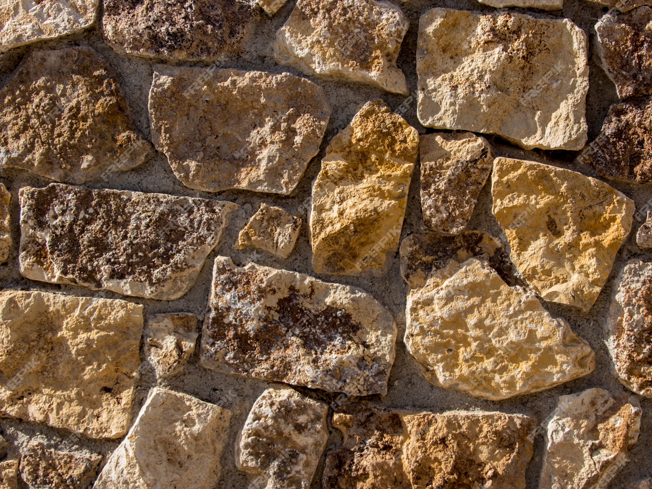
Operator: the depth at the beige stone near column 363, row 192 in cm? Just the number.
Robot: 91.5
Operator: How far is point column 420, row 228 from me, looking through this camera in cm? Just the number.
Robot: 92.9
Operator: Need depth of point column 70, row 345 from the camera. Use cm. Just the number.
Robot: 95.9
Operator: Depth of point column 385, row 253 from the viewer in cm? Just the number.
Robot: 93.1
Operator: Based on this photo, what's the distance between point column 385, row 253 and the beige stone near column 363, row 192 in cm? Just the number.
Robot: 8.2
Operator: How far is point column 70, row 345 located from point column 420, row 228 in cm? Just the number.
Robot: 47.7
